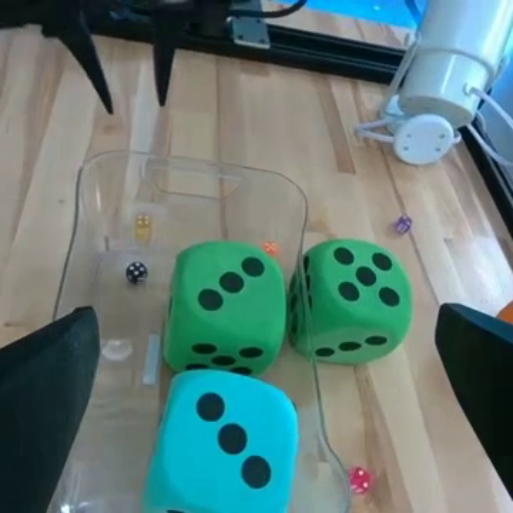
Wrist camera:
- the tiny black die at (133, 274) from gripper fingertips: 0.30 m
